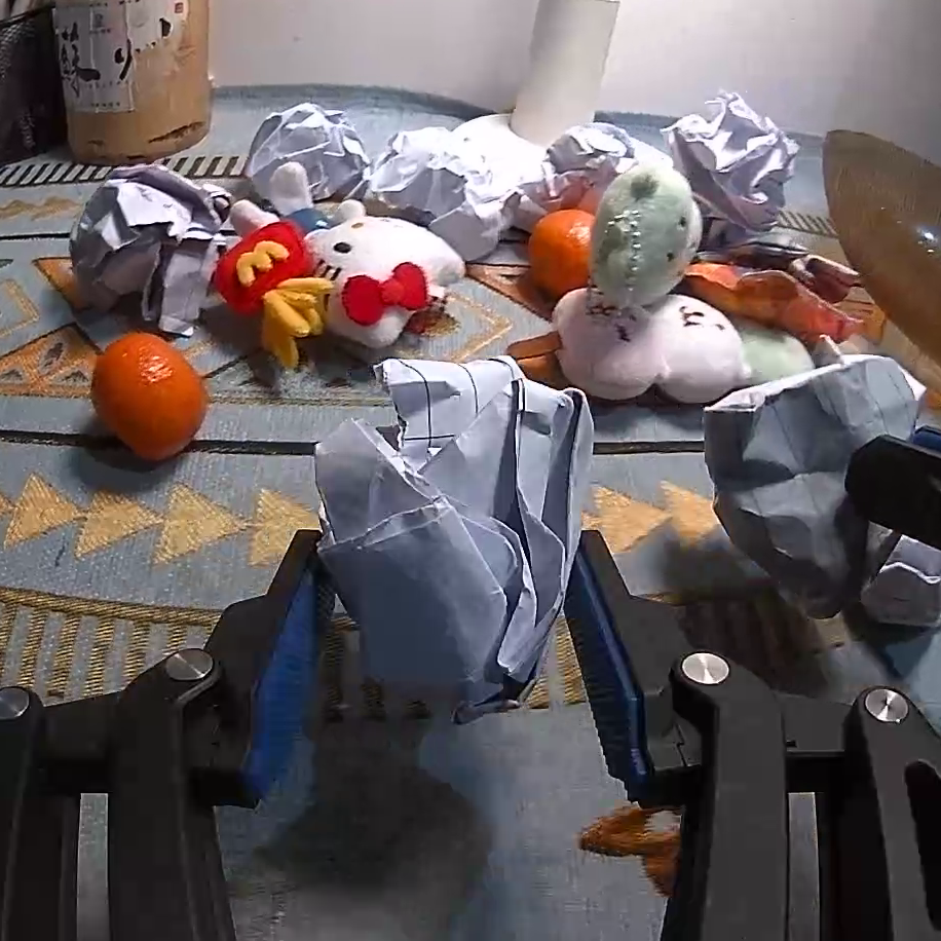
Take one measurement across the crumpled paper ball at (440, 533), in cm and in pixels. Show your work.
Real size ~ 4.2 cm
Edge pixels: (320, 515), (577, 554)
Apparent size = sqrt((577 - 320)**2 + (554 - 515)**2) = 260 px
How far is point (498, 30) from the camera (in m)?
0.380
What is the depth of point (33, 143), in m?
0.327
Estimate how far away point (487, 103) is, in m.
0.416
